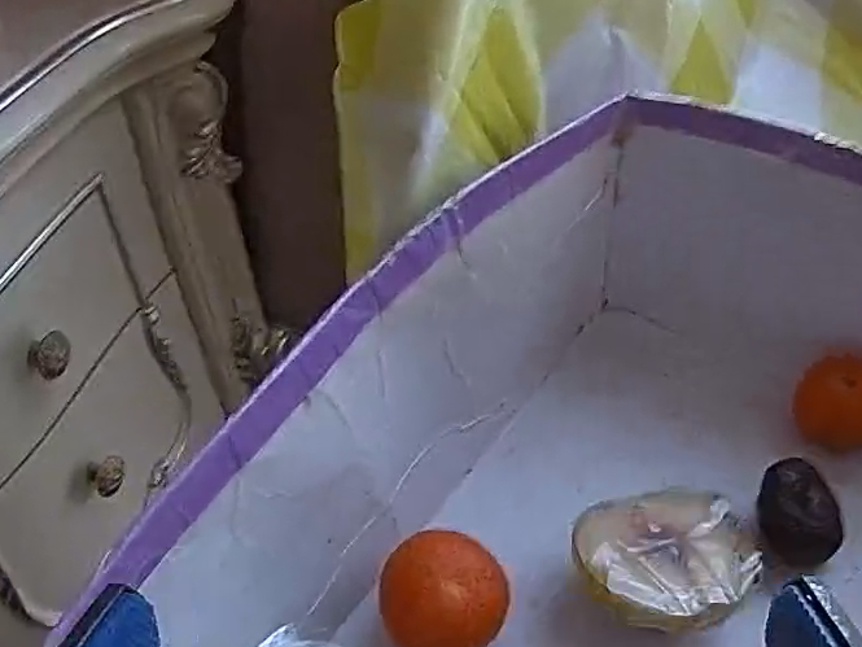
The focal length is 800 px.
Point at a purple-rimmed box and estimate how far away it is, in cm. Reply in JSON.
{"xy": [608, 319], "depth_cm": 37.7}
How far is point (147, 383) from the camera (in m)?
0.55
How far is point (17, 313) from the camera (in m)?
0.41
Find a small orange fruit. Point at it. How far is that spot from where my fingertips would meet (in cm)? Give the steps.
Where the fingertips would meet: at (465, 584), depth ≈ 13.1 cm
Small orange fruit: at (443, 594), depth ≈ 24.8 cm
Forward = object depth − fingertip depth = 24.8 − 13.1 = 11.7 cm
Right of the fingertips ≈ -0.7 cm
Down from the fingertips ≈ 3.5 cm
Straight-line distance = √(forward² + right² + down²) = √(11.7² + (-0.7)² + 3.5²) = 12.2 cm
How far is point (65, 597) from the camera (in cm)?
51.0
